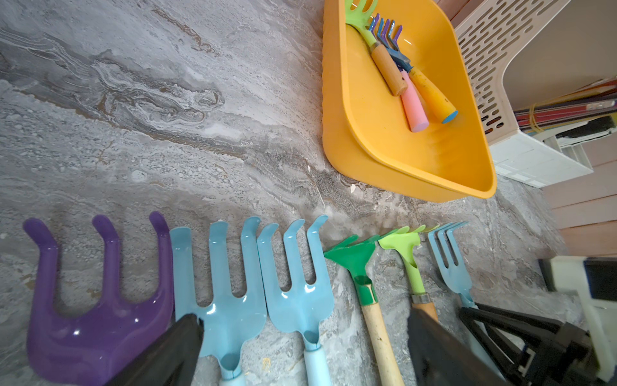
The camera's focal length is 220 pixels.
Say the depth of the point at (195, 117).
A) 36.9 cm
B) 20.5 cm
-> B
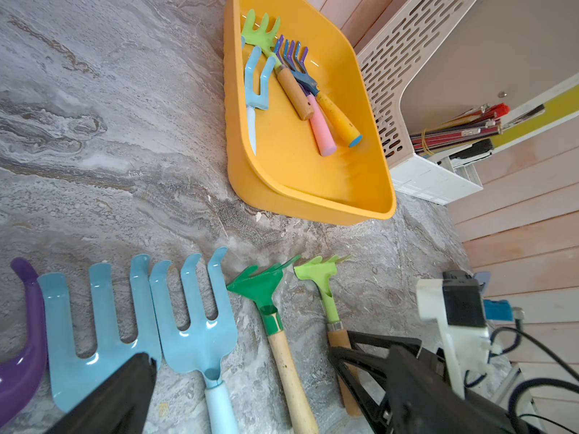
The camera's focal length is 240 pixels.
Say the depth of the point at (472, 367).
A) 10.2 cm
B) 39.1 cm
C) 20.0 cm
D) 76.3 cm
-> C
